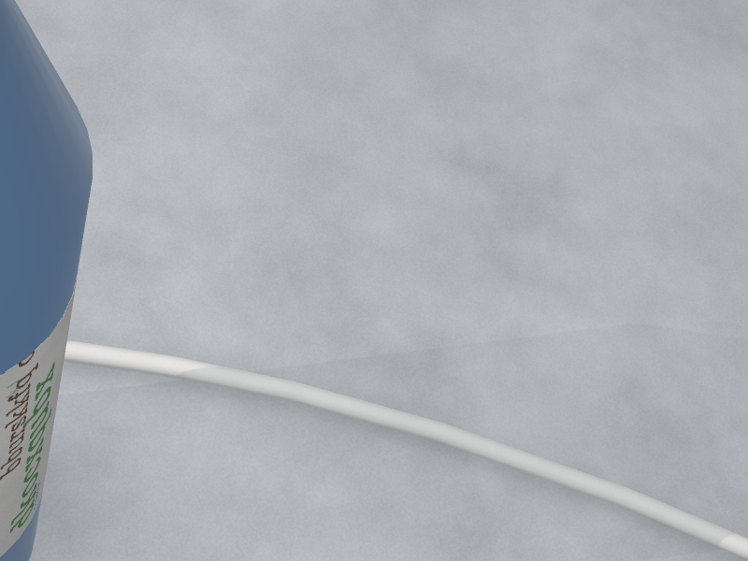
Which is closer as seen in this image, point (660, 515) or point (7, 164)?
point (7, 164)

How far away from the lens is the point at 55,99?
28.9 cm

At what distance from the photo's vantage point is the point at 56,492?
0.466 m

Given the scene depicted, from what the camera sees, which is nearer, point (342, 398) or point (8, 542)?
point (8, 542)

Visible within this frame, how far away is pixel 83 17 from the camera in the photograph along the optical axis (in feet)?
1.902

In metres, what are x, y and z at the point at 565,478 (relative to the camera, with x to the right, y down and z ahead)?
(0.067, 0.069, 0.511)

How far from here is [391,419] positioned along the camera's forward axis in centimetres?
50.6

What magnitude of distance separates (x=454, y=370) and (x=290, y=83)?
5.56 inches

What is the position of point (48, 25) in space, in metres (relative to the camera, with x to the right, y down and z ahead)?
(-0.128, -0.100, 0.573)

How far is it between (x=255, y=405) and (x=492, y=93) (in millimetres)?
189

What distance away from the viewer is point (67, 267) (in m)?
0.311

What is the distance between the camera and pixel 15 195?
280mm

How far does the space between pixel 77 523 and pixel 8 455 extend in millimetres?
111

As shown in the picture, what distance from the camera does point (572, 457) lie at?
523 millimetres

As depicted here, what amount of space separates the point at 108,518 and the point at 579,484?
16.4 cm

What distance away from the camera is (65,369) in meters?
0.491

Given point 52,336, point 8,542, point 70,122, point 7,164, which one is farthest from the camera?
point 8,542

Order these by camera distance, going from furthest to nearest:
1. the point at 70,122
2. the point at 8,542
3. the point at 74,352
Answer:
the point at 74,352
the point at 8,542
the point at 70,122

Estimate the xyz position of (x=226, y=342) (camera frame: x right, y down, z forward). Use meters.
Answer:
(-0.052, 0.022, 0.513)

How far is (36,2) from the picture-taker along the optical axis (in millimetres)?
578

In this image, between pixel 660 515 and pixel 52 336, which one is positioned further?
pixel 660 515

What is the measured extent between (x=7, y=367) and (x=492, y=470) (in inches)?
9.22

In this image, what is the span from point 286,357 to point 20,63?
0.256 meters
